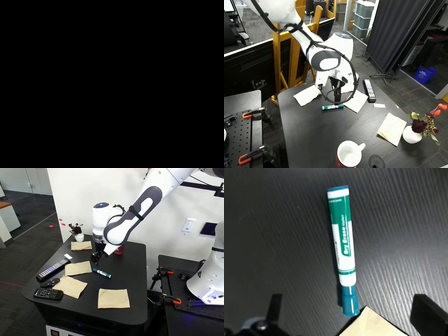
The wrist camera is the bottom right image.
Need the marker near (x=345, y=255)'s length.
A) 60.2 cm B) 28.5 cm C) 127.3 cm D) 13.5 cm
D) 13.5 cm
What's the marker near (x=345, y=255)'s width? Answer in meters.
0.018 m
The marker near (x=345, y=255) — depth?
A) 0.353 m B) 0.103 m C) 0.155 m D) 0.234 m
D) 0.234 m
